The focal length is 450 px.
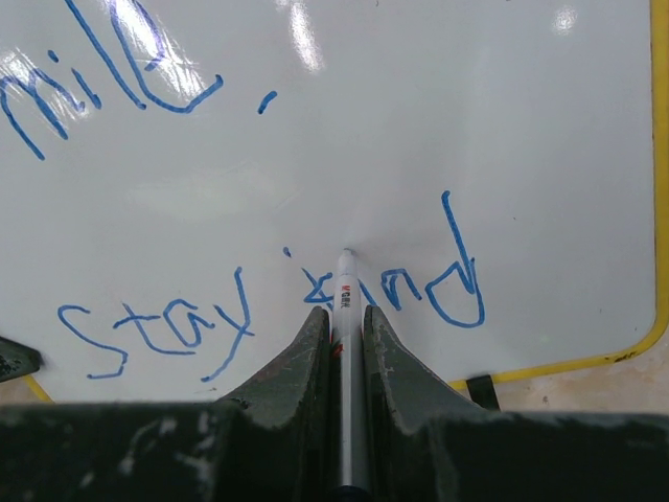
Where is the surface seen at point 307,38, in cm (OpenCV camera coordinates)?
(-0.9, -7.7, 16.5)

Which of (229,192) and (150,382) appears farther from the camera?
(150,382)

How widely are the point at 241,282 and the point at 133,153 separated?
75mm

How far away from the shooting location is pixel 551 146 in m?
0.171

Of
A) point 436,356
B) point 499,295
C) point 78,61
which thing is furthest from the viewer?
point 436,356

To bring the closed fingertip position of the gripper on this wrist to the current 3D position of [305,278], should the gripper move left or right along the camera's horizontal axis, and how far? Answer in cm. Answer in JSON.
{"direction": "left", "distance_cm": 1.9}

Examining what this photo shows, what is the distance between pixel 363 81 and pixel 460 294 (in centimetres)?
10.5

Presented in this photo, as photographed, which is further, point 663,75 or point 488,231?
point 488,231

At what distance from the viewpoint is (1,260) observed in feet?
0.772

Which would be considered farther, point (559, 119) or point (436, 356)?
point (436, 356)

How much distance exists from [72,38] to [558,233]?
0.209 m

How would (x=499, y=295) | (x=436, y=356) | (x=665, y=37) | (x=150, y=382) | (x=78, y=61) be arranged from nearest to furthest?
(x=665, y=37) → (x=78, y=61) → (x=499, y=295) → (x=436, y=356) → (x=150, y=382)

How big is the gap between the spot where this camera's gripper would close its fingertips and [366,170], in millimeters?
67

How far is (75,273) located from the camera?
0.233 m

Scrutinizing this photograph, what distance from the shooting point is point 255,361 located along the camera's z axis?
247 millimetres

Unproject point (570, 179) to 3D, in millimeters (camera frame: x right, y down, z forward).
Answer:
(95, -29, 176)

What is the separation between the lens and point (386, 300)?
8.53 inches

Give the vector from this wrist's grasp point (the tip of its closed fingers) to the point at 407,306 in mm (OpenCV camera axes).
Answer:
(29, 6, 68)

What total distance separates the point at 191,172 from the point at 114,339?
0.375 feet

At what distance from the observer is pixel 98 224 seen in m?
0.217

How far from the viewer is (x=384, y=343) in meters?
0.108

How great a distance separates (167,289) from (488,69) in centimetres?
17.7

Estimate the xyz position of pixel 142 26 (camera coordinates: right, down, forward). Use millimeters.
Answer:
(-71, -83, 171)

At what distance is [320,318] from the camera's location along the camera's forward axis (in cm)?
13.0

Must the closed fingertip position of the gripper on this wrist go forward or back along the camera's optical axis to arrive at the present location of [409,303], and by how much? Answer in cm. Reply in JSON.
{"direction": "forward", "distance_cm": 6.7}

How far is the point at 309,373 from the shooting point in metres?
0.092

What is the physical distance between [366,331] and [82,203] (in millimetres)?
161
